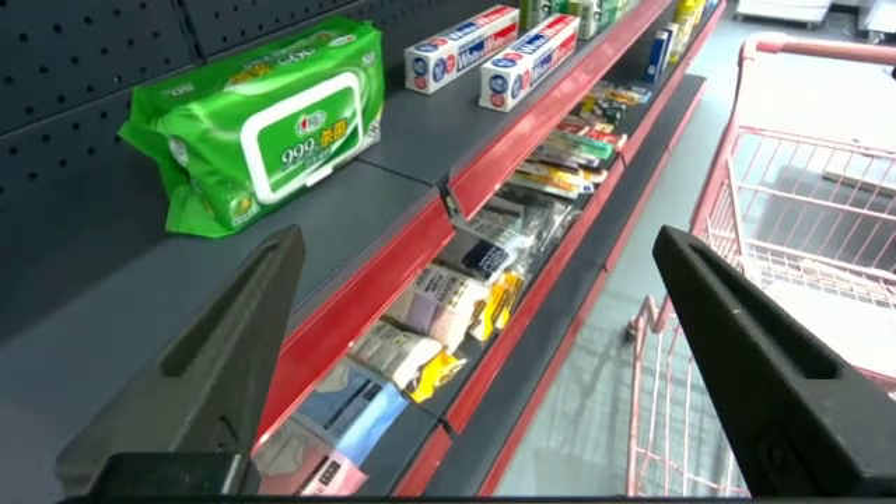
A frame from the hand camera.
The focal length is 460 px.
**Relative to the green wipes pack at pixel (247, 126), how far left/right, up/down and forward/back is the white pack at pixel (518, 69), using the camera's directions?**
right by 21 cm, up by 10 cm and forward by 15 cm

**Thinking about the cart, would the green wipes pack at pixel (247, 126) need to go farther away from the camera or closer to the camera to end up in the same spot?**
farther

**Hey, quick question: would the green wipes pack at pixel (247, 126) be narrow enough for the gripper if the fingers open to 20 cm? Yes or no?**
yes

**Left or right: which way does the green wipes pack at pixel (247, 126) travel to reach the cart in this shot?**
right

